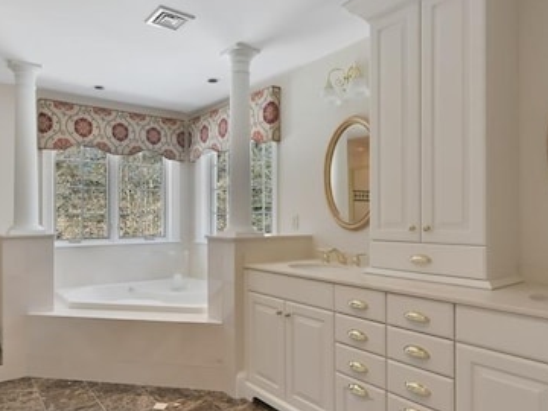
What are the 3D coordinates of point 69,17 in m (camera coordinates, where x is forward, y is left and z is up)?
(2.42, 1.24, 1.12)

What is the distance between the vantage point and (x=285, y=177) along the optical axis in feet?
11.6

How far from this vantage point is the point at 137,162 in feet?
14.7

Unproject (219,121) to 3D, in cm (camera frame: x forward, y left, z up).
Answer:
(415, 56, 84)

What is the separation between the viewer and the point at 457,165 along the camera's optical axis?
1.95 m

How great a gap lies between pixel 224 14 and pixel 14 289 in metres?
2.42

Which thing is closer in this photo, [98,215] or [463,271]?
[463,271]

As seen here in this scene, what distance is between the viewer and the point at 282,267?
2635 millimetres

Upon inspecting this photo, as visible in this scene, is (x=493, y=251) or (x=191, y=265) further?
(x=191, y=265)

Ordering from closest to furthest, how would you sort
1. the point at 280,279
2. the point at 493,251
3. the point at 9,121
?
the point at 493,251 → the point at 280,279 → the point at 9,121

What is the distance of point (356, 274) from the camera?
91.2 inches

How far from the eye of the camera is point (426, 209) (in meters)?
2.05

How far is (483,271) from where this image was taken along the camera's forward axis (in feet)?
6.07

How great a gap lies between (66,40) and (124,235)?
216cm

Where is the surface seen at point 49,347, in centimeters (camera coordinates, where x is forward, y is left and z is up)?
(288, 169, -107)

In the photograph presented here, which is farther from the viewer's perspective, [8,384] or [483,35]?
[8,384]

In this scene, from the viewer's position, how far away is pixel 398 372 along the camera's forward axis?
6.00 ft

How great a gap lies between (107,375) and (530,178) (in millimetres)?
2874

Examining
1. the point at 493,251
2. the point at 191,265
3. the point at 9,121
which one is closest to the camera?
the point at 493,251

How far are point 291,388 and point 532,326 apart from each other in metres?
1.35

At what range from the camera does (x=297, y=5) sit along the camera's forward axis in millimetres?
2414

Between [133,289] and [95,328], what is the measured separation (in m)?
1.17

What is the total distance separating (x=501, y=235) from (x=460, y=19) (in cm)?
99
